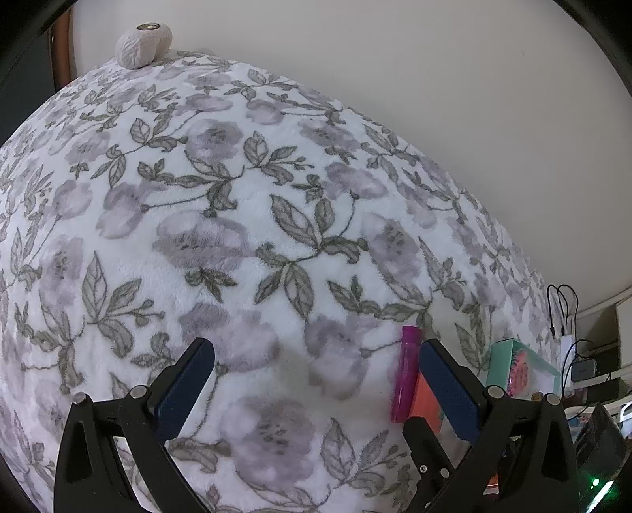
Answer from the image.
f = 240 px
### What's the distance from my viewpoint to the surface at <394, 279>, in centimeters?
21.0 centimeters.

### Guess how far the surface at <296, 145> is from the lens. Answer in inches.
9.4 inches.

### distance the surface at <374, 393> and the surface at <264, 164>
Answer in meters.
0.225 meters.

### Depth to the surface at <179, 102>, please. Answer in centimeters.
21.9 centimeters.

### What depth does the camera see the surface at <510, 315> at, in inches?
10.0 inches.

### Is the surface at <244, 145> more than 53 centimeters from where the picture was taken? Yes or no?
No.

